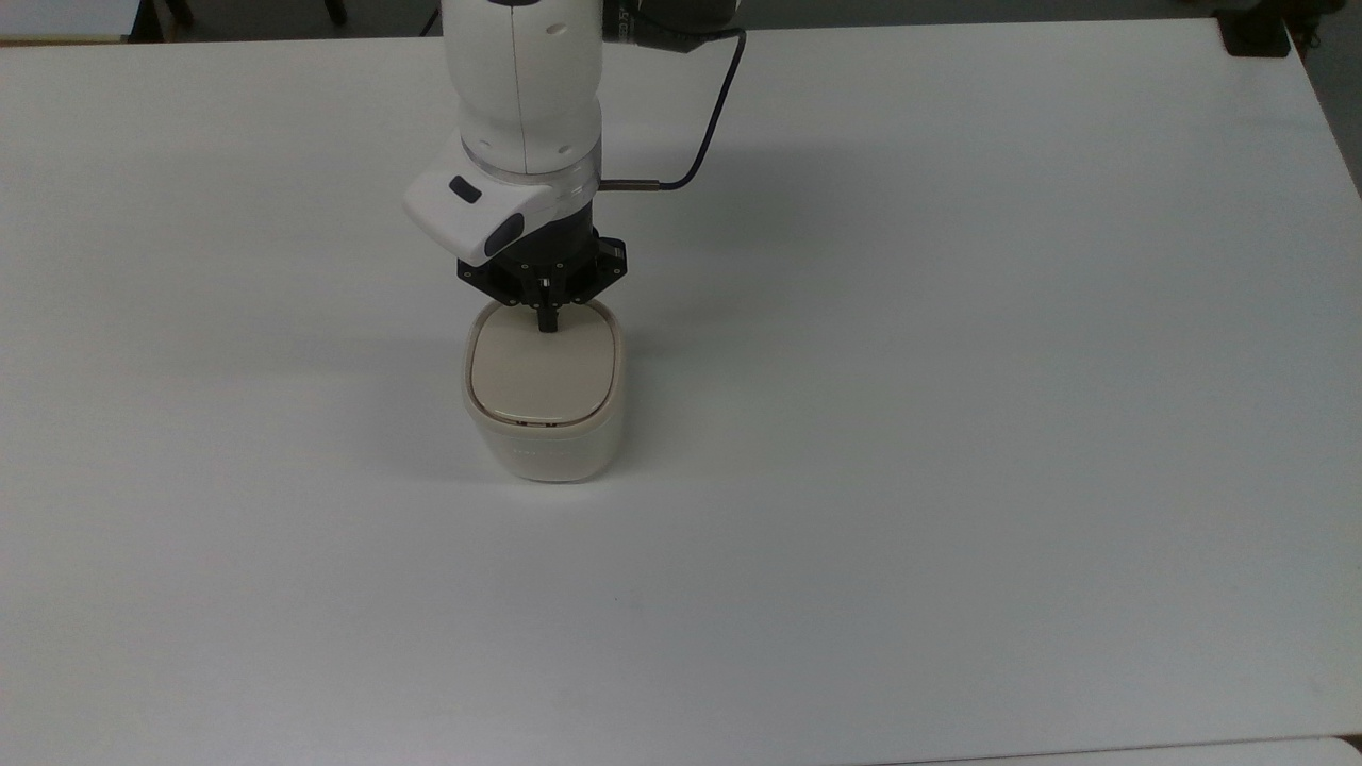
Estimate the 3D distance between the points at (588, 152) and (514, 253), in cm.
10.4
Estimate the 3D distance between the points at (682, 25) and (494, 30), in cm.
13.6
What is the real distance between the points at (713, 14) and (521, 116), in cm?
13.7
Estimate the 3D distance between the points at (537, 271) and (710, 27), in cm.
22.2
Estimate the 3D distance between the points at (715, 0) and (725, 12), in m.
0.014
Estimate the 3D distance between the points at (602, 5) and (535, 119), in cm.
9.0
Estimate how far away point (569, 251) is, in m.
0.649
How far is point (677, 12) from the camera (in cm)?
55.7
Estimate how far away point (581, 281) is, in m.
0.740
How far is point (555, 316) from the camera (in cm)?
76.4
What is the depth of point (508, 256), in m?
0.649
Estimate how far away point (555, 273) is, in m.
0.690
